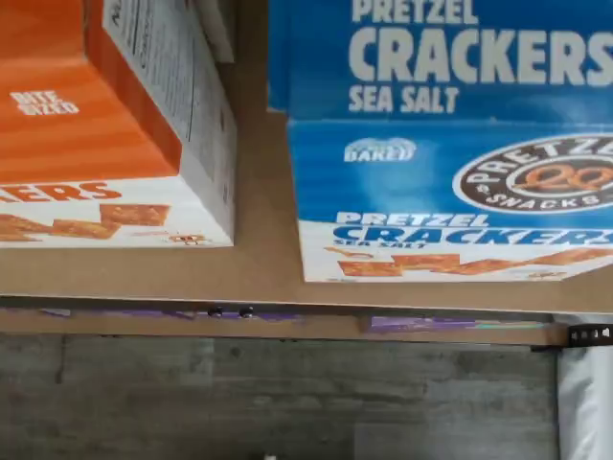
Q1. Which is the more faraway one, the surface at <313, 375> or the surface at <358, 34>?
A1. Farther: the surface at <313, 375>

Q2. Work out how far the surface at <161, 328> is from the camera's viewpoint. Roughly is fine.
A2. Looks like 0.97 metres.

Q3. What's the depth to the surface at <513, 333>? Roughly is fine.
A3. It's 0.96 metres away.

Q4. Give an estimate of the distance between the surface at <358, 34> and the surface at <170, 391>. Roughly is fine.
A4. About 0.99 metres, straight-line.

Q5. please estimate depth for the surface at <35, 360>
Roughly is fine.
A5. It's 1.03 metres away.

